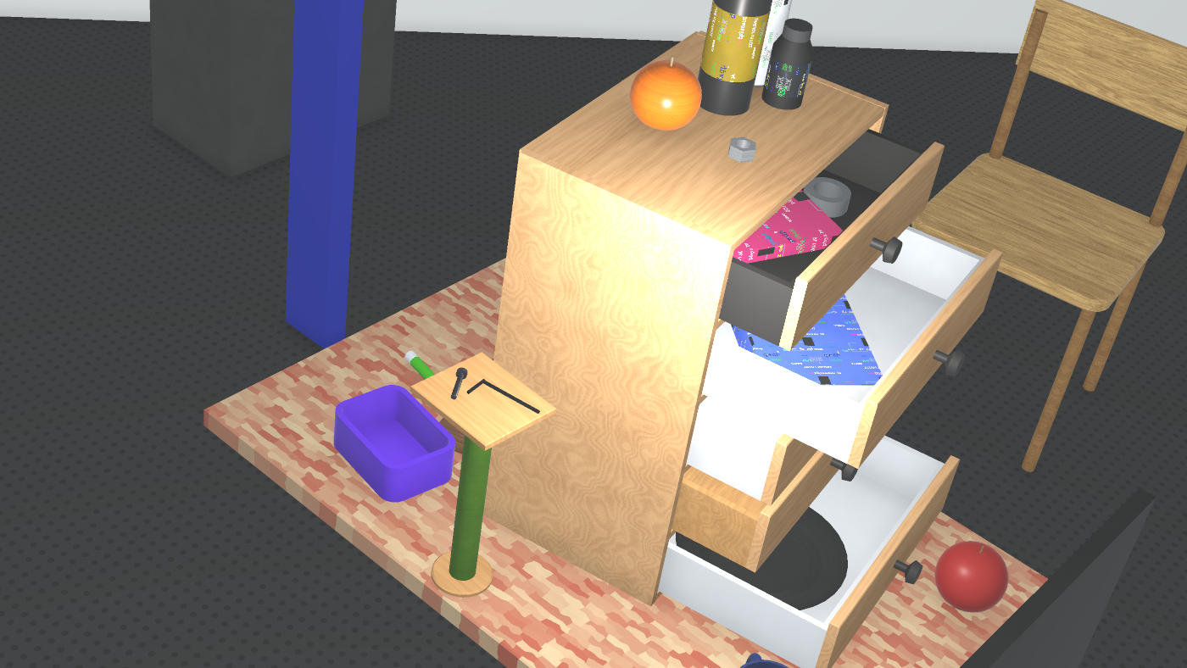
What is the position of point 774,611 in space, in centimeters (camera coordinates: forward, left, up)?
(174.5, -19.2, -29.5)

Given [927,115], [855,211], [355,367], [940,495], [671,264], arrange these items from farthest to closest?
[927,115] → [355,367] → [940,495] → [855,211] → [671,264]

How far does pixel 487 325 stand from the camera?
7.185 feet

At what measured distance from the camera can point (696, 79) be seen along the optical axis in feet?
5.469

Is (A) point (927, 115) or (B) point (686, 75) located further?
(A) point (927, 115)

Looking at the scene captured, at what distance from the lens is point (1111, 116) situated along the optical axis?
497.2 centimetres

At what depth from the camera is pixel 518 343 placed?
1.740m

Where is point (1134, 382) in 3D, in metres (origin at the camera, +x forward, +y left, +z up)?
(3.876, -1.276, -0.115)

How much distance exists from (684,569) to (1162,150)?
3.527 m

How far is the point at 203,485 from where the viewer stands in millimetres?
3181

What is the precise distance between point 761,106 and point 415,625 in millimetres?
1517

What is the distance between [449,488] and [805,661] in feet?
1.516

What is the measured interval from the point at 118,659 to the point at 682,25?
2.822m

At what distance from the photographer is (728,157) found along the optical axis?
1.664 metres

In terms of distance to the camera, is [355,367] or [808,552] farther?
[355,367]

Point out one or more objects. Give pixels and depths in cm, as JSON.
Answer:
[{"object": "nut", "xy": [742, 149], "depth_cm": 165.3}, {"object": "bin", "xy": [393, 442], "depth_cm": 197.4}]

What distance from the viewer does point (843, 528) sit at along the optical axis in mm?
1945

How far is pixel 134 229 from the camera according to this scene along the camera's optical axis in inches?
150.67
